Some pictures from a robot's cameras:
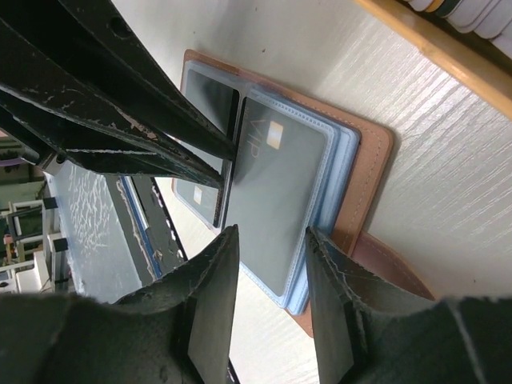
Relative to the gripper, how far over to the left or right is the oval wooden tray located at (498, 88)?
From here, 1.6 inches to the right.

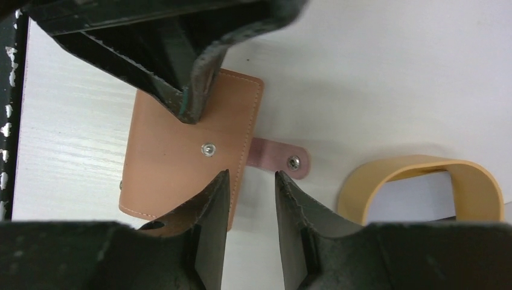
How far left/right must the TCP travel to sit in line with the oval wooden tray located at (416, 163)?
4.1 inches to the right to line up with the oval wooden tray located at (416, 163).

